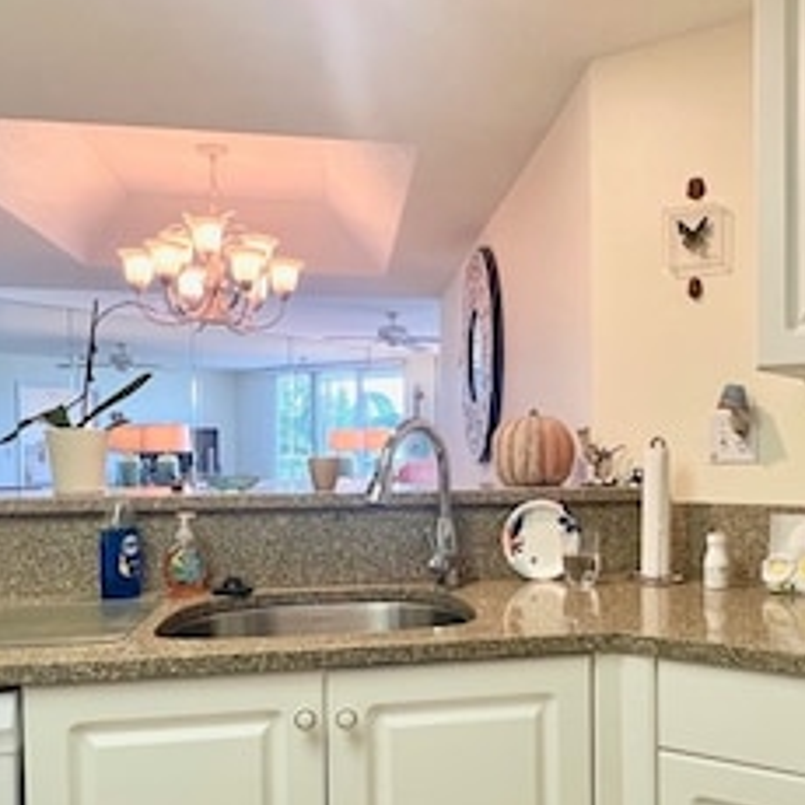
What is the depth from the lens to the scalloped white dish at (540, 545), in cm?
205.9
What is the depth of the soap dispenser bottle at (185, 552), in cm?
190.5
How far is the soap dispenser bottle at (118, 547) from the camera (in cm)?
187.1
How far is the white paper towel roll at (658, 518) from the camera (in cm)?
197.2
